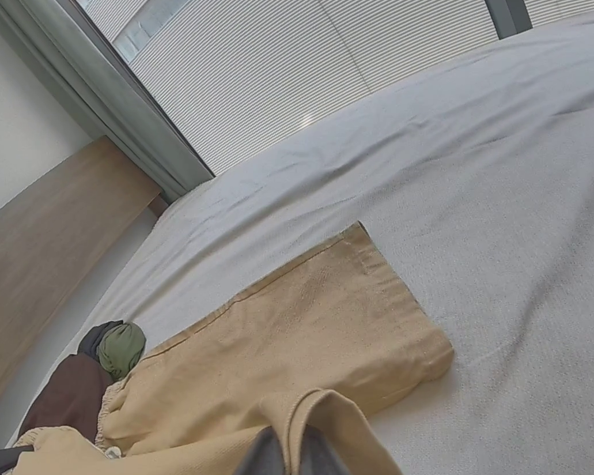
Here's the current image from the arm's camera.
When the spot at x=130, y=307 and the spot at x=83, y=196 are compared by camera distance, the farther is the spot at x=83, y=196.
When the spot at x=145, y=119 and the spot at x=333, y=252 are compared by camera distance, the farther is the spot at x=145, y=119.
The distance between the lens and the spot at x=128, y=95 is 111 centimeters.
